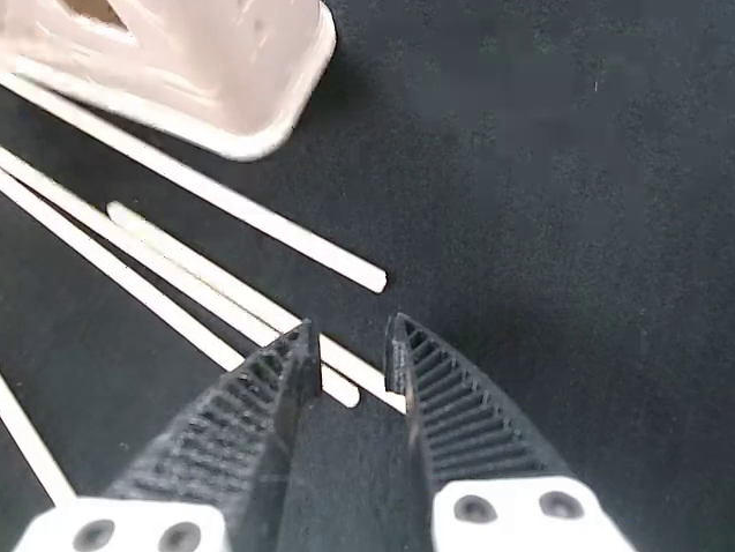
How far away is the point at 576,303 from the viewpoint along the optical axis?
17.7 centimetres

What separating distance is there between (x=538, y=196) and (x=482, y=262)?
32 millimetres

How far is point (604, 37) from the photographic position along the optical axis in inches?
7.88

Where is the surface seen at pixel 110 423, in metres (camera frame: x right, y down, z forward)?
(-0.088, 0.050, 0.179)

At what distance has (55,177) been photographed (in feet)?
0.67

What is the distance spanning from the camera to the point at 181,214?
0.642 ft

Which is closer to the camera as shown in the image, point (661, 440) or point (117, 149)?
point (661, 440)

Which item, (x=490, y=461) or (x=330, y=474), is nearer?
(x=490, y=461)

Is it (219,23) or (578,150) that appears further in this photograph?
(578,150)

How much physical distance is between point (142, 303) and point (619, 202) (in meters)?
0.17

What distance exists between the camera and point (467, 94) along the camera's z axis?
19.9cm

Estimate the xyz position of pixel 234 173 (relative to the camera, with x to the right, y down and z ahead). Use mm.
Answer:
(-51, -39, 198)

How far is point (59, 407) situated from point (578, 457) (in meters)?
0.17

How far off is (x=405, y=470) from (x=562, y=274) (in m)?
0.08

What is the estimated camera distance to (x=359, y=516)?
0.544 ft

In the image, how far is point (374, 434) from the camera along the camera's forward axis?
0.562ft

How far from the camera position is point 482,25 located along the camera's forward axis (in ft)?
0.67

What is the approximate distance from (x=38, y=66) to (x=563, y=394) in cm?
23.2

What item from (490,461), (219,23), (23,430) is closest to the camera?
(490,461)

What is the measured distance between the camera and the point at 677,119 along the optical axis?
0.19m

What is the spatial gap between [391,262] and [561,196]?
64 millimetres

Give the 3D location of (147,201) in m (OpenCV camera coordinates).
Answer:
(-0.084, -0.028, 0.198)

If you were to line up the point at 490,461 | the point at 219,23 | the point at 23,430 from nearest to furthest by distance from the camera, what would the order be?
the point at 490,461
the point at 219,23
the point at 23,430
